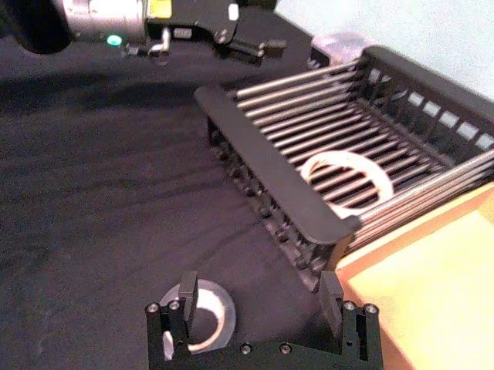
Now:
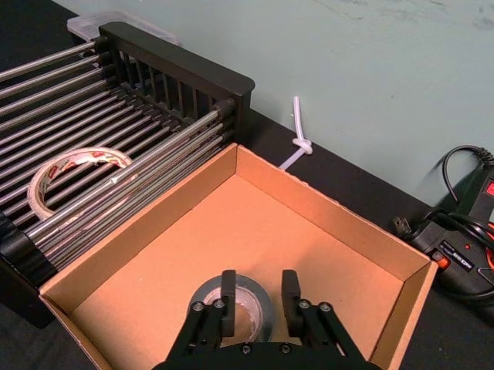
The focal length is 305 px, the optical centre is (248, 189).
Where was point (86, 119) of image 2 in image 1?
[328, 126]
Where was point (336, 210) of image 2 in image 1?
out of view
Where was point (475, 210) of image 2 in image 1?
out of view
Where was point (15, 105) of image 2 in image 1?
[285, 104]
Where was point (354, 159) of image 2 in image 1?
out of view
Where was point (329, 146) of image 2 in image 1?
out of view
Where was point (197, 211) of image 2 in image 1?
[437, 236]
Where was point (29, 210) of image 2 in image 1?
hidden
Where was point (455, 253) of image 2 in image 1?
out of view
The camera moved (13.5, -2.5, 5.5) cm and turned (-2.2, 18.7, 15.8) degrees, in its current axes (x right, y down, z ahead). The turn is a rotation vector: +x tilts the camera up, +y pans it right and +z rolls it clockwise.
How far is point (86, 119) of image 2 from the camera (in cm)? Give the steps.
Match in image 1: (328, 126)
Lens distortion: small
Corrected for the turn = (328, 126) rotated by (2.2, -18.7, -15.8) degrees = (207, 110)
Disparity in x = 207 − 86 = 121 px
Pixels from centre = 207 − 248 = -41 px
Depth = (focal length × move right − pixels from centre × move ahead) / disparity = (305 × 13.5 − (-41) × 5.5) / 121 = (4117.5 − (-225.5)) / 121 = 4343 / 121 = 35.9 cm
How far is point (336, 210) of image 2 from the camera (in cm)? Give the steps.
Match in image 1: out of view, so can't triangulate
Depth ≈ 26.0 cm
